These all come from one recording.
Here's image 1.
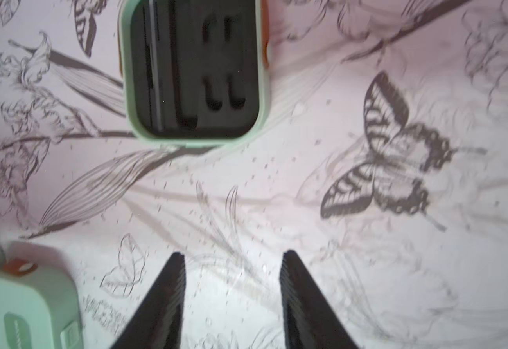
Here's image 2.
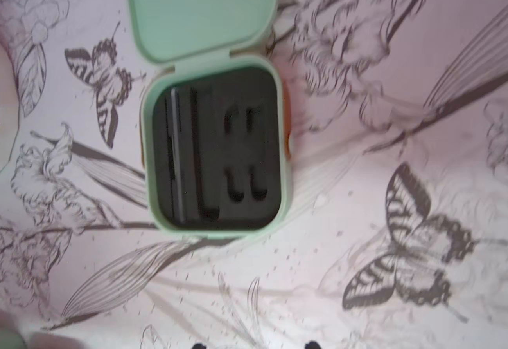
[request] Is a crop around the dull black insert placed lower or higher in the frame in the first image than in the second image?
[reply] higher
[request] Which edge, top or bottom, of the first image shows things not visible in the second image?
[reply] bottom
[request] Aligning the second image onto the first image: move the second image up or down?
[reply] up
